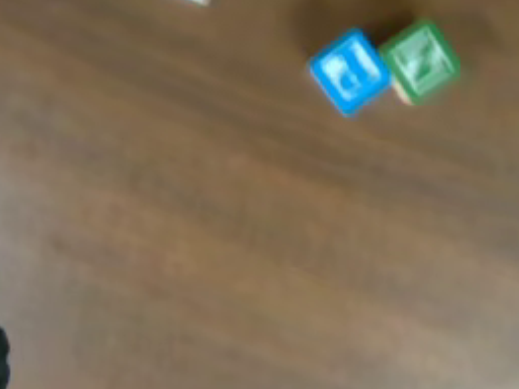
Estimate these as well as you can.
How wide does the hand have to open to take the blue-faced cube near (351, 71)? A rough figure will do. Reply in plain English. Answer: Roughly 31mm.
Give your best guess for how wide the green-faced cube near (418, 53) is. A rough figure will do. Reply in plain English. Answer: It measures about 30mm.
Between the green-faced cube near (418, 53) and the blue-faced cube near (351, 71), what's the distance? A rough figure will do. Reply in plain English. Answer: Looks like 33mm.
